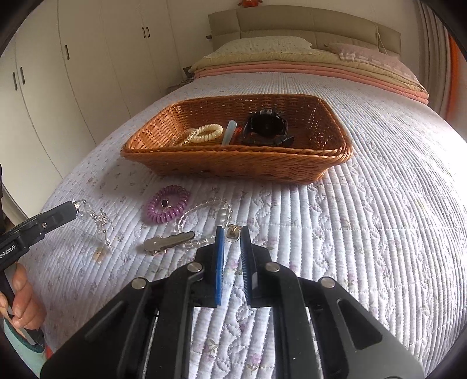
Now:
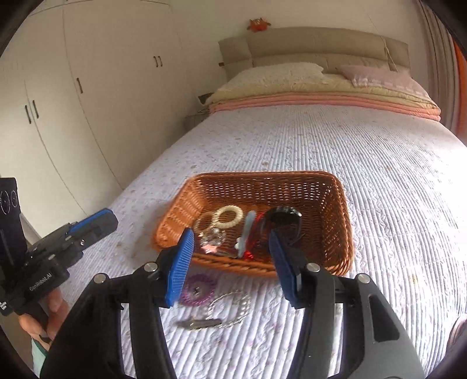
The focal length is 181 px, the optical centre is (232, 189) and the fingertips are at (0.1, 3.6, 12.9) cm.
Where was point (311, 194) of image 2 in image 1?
[296, 116]
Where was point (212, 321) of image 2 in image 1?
[182, 235]
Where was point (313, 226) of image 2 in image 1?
[300, 141]
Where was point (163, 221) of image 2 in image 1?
[136, 134]
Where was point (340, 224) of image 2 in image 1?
[332, 127]
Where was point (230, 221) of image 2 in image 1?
[209, 134]
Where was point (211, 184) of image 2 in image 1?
[191, 111]
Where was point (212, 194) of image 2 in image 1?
[192, 120]
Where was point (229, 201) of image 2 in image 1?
[209, 123]
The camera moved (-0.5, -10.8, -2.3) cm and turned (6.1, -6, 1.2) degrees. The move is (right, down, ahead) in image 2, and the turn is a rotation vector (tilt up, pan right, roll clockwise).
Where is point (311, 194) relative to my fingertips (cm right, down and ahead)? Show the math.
In image 1: (296, 116)
Lens distortion: too large to triangulate
Depth ≈ 30.2 cm
Right of the camera ≈ 14.1 cm
Down from the camera ≈ 0.8 cm
From the fingertips = (right, down, depth) − fingertips = (14.1, 0.8, 30.2) − (0.1, 3.6, 12.9) = (14.0, -2.8, 17.3) cm
Between the fingers? no
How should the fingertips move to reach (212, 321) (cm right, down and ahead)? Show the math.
In image 1: (182, 235)
Lens distortion: too large to triangulate
Depth ≈ 18.7 cm
Right of the camera ≈ -2.7 cm
Down from the camera ≈ 17.1 cm
From the fingertips = (right, down, depth) − fingertips = (-2.7, 17.1, 18.7) − (0.1, 3.6, 12.9) = (-2.8, 13.5, 5.8) cm
Between the fingers? no
